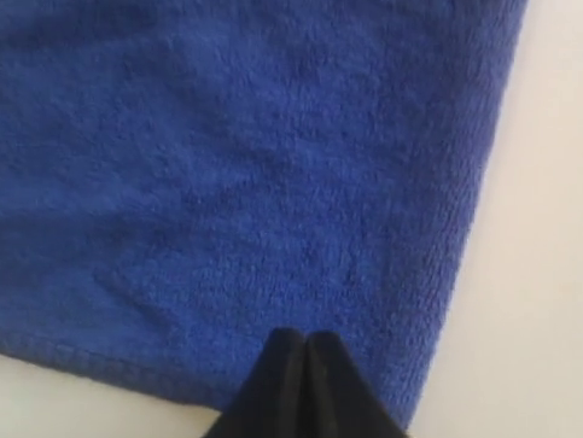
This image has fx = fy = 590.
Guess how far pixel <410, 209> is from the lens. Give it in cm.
16.0
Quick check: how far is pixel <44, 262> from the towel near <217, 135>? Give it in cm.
5.9
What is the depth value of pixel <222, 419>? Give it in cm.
8.4
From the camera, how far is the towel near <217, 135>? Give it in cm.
16.1
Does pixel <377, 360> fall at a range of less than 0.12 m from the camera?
no
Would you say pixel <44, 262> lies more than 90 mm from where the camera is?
yes
